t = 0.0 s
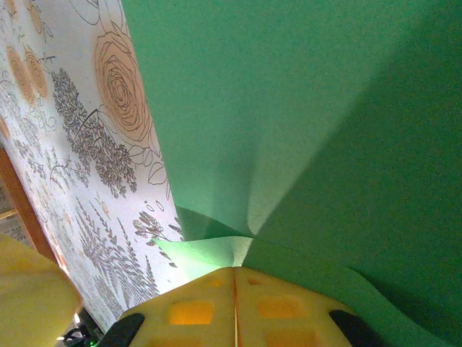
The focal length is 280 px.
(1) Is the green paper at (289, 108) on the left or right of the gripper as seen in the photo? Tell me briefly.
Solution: Right, as far as I can tell.
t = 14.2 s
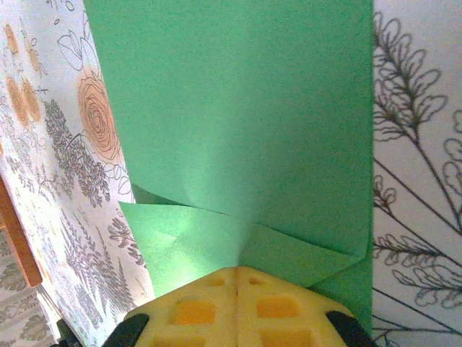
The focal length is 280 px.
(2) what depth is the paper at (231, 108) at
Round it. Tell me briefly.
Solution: 3 inches from the camera.
